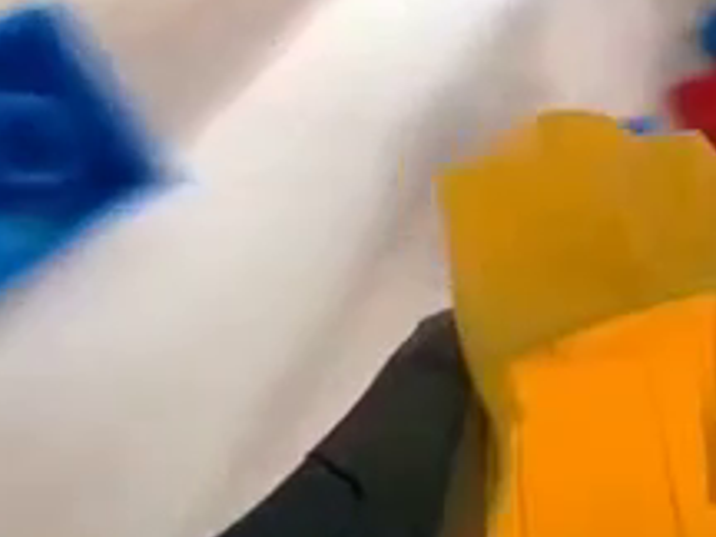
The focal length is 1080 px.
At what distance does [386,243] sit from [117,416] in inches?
2.85

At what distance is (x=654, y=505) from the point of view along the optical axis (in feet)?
0.339

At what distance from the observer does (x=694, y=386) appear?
9.8 cm

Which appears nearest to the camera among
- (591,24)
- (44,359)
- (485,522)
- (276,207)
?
(485,522)

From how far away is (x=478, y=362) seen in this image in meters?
0.095

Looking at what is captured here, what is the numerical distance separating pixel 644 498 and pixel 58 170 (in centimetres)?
9.2

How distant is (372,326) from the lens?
0.704 ft

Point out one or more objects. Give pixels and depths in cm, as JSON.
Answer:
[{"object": "yellow brick", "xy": [604, 353], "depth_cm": 9.5}]

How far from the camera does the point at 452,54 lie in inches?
10.20

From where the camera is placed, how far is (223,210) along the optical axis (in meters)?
0.197

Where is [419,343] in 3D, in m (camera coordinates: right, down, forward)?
(0.006, 0.007, 0.099)

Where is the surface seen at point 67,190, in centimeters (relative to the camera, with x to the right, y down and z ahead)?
(-4.0, -1.1, 15.5)

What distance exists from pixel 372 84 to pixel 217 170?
0.052m

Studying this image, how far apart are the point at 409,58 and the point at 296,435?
9.7 cm

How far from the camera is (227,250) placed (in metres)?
0.195

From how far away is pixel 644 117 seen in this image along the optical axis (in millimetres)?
317

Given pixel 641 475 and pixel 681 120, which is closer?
pixel 641 475

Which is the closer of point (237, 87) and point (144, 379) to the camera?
point (144, 379)
